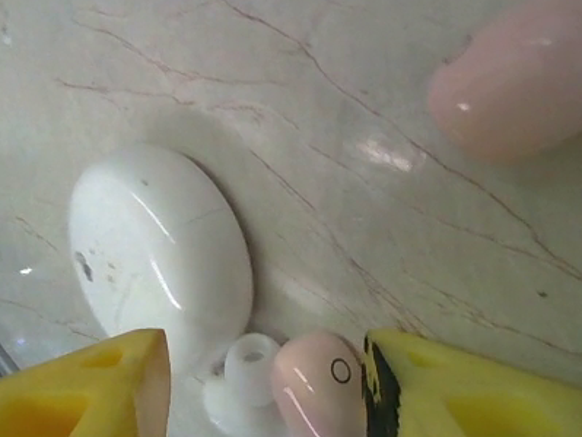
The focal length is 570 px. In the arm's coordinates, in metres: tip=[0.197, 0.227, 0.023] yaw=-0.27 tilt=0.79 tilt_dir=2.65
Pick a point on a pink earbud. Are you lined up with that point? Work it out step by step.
Pink earbud: at (318, 393)
Where the gripper would land if it went straight down: (310, 329)
Gap right in the image ≈ 0.006 m
Gap up in the image ≈ -0.006 m
Image right, in the arm's axes = (cos(yaw), sin(yaw)) = (cos(-0.27), sin(-0.27)) = (0.964, -0.267)
Image up, in the arm's axes = (-sin(yaw), cos(yaw)) = (0.267, 0.964)
Move = gap right × image right + gap up × image up = 0.006 × (0.964, -0.267) + (-0.006) × (0.267, 0.964) = (0.004, -0.007) m
New position = tip + move = (0.197, 0.227) + (0.004, -0.007) = (0.201, 0.220) m
Distance to move = √(0.004² + (-0.007)²) = 0.008 m
Lined up (within 0.02 m)? 0.008 < 0.02, so yes
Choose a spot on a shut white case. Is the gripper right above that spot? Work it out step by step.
Shut white case: at (161, 252)
Where the gripper would land if it went straight down: (310, 329)
Gap right in the image ≈ -0.024 m
Gap up in the image ≈ 0.012 m
Image right, in the arm's axes = (cos(yaw), sin(yaw)) = (cos(-0.27), sin(-0.27)) = (0.964, -0.267)
Image up, in the arm's axes = (-sin(yaw), cos(yaw)) = (0.267, 0.964)
Move = gap right × image right + gap up × image up = -0.024 × (0.964, -0.267) + 0.012 × (0.267, 0.964) = (-0.020, 0.018) m
New position = tip + move = (0.197, 0.227) + (-0.020, 0.018) = (0.177, 0.245) m
Distance to move = √((-0.020)² + 0.018²) = 0.027 m
Lined up (within 0.02 m)? 0.027 ≥ 0.02, so no
